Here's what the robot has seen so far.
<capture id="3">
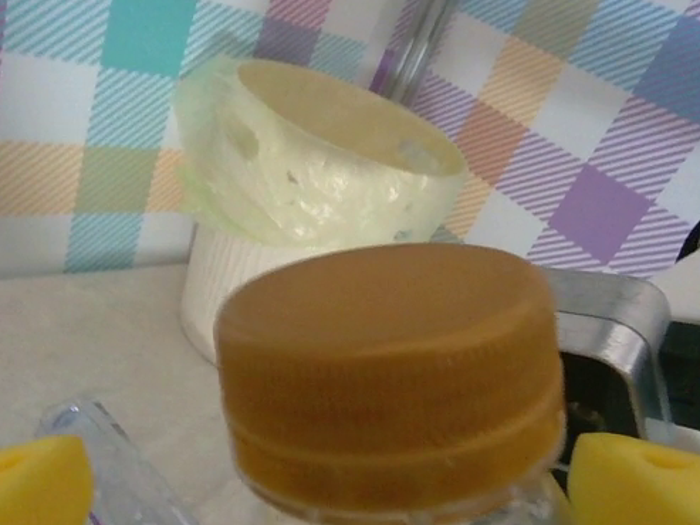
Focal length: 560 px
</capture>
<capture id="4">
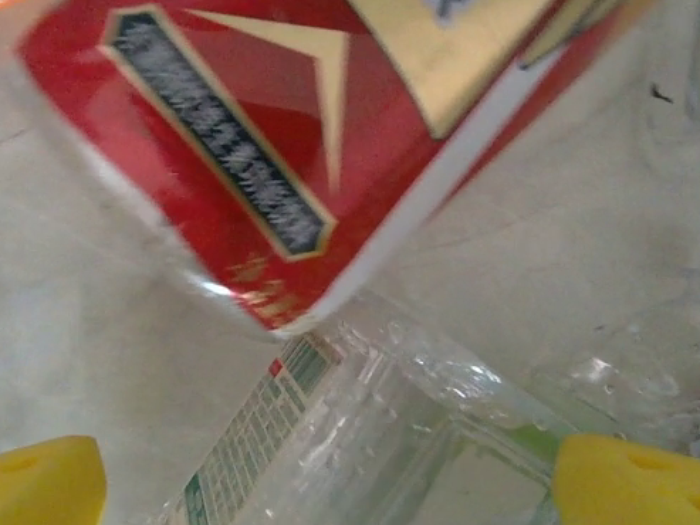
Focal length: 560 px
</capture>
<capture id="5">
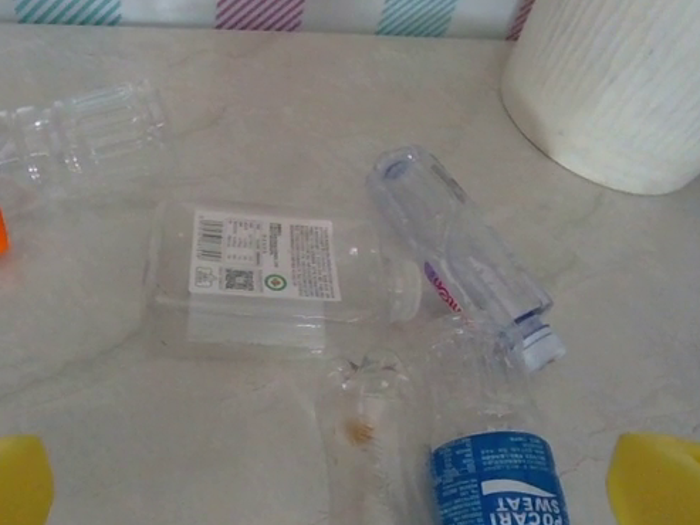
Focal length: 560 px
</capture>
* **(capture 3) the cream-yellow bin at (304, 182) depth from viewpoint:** 47.9 cm
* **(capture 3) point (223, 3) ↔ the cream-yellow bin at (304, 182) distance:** 25.2 cm
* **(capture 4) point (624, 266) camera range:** 15.9 cm
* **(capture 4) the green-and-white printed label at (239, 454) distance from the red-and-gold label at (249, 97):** 10.1 cm
